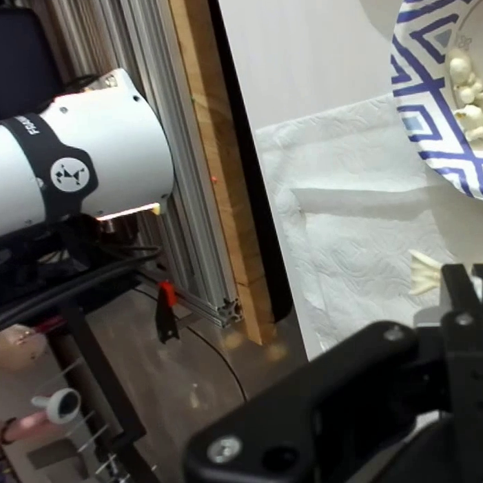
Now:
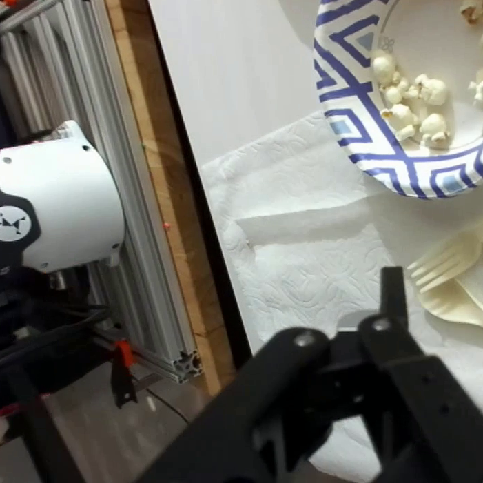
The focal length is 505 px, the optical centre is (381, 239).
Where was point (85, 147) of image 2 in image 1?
[135, 97]
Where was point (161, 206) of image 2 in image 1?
[209, 160]
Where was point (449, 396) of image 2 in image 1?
on the gripper
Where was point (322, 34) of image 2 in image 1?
[402, 32]
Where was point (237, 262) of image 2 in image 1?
[287, 225]
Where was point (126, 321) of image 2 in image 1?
[170, 264]
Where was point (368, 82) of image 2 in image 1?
[441, 78]
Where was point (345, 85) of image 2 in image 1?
[419, 81]
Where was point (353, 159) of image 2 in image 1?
[423, 155]
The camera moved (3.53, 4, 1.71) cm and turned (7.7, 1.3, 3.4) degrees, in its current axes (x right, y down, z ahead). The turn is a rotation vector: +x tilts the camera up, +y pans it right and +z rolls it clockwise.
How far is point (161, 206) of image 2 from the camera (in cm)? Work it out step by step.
In image 1: (209, 160)
Lens distortion: small
Without the rotation = (209, 160) rotated by (-7.7, -1.3, -3.4) degrees = (196, 239)
Shift in x = 196 - 161 = 35 px
Pixels from centre = 196 - 381 = -185 px
Depth = (focal length * move right - pixels from centre * move ahead) / shift = (505 * 3.53 - (-185) * 1.71) / 35 = (1782.65 - (-316.35)) / 35 = 2099 / 35 = 60.0 cm
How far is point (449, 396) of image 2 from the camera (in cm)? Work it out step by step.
In image 1: it moves with the camera, so can't triangulate
Depth by eye: about 9.1 cm
